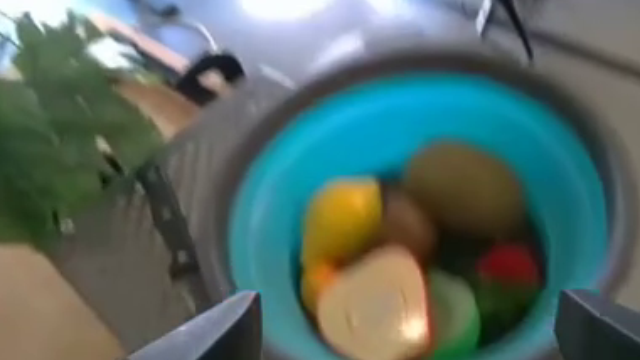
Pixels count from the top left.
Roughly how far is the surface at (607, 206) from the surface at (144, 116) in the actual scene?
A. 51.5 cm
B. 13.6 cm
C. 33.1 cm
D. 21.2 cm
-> C.
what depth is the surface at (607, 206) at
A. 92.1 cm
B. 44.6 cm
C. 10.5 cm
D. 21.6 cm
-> D.
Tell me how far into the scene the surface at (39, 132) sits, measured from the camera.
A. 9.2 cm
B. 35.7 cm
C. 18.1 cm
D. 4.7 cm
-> B.
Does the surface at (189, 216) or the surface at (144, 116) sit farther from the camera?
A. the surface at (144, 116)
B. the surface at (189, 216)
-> A.
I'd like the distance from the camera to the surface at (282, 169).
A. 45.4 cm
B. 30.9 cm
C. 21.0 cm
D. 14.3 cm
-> B.
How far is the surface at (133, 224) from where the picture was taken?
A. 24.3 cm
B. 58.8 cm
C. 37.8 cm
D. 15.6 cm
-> C.
